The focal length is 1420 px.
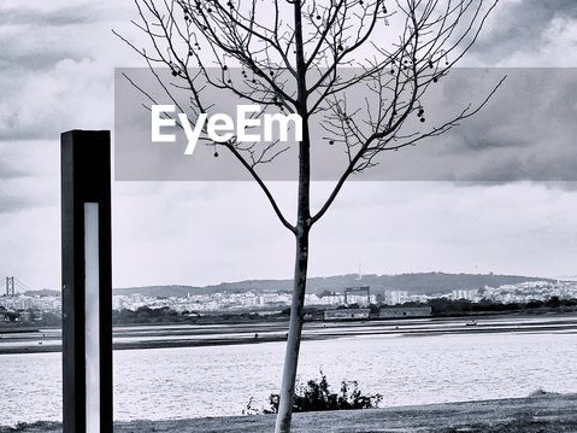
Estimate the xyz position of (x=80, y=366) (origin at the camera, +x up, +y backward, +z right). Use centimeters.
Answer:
(-91, -889, -128)

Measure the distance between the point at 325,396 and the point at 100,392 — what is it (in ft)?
43.6

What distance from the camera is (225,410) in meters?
31.8

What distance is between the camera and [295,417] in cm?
1709

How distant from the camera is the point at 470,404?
1756 centimetres

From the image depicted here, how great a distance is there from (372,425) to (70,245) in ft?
21.5

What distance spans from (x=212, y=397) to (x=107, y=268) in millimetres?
29925

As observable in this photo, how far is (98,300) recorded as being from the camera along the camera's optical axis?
894 centimetres

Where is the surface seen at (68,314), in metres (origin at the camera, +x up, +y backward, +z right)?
(-0.60, -8.95, -1.37)

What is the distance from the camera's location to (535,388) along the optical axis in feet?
119

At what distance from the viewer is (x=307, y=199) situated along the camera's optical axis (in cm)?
1137

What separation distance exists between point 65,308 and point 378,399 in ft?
51.6

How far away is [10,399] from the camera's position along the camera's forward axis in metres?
43.6

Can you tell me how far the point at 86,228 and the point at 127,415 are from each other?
21.8 m

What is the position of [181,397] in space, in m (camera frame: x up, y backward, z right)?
(-4.86, -38.92, -2.88)

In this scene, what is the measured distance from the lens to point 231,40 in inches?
458

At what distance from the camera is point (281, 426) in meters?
10.9

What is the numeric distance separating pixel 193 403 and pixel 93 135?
88.2 ft
